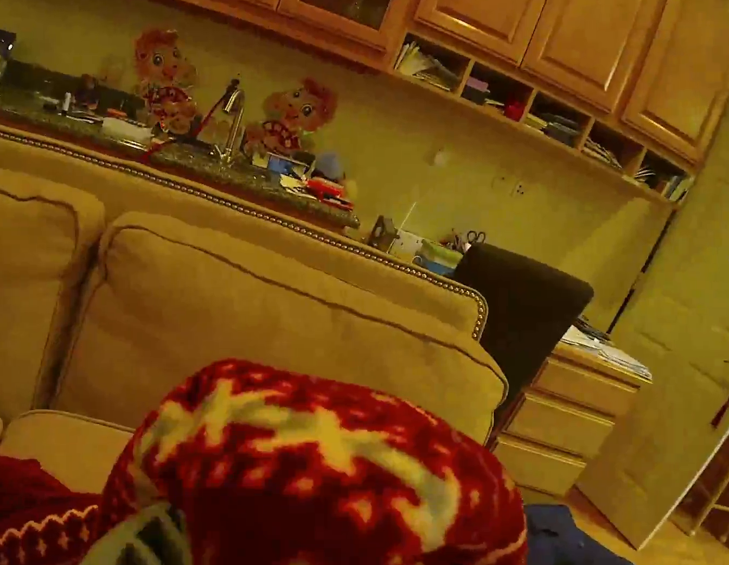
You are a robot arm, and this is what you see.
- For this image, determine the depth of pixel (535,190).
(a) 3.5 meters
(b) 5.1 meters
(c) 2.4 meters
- (c) 2.4 meters
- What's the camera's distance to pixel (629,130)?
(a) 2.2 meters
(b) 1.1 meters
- (a) 2.2 meters
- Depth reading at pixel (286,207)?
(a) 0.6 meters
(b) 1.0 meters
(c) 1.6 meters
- (c) 1.6 meters
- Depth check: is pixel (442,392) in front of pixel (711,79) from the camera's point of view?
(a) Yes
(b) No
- (a) Yes
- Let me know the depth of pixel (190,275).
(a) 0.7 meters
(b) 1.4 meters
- (a) 0.7 meters
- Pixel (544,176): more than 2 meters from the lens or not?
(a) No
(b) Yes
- (b) Yes
